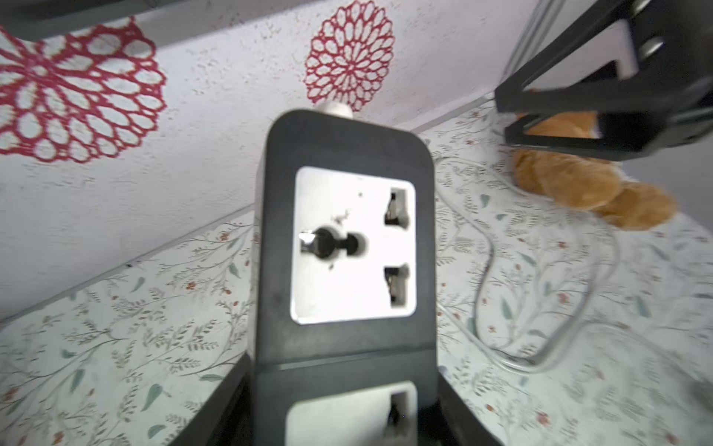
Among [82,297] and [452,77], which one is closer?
[82,297]

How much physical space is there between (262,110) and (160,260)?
0.976 ft

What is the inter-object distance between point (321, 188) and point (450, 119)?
59.3cm

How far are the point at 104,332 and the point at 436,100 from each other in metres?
0.741

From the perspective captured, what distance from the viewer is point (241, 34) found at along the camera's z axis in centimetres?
29.9

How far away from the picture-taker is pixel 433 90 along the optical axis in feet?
1.789

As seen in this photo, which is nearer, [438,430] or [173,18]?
[438,430]

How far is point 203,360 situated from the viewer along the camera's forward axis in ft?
1.158

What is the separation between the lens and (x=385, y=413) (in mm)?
68

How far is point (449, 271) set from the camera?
392mm

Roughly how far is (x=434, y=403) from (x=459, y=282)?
35.1 centimetres

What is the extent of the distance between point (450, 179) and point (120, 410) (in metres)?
0.607

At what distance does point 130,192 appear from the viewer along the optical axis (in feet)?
1.198

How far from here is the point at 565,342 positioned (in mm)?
336

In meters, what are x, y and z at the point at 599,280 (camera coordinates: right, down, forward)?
(0.389, 0.083, 0.371)

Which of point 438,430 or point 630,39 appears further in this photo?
point 630,39

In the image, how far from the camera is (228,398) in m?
0.067

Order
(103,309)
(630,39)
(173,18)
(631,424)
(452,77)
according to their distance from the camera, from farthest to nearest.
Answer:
(452,77)
(103,309)
(631,424)
(173,18)
(630,39)

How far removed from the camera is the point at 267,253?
0.205 feet

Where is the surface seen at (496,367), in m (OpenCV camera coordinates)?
(0.207, 0.181, 0.327)

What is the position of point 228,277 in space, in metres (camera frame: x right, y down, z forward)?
(-0.181, 0.086, 0.410)

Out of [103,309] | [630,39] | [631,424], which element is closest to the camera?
[630,39]

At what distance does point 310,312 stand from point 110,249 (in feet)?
1.700
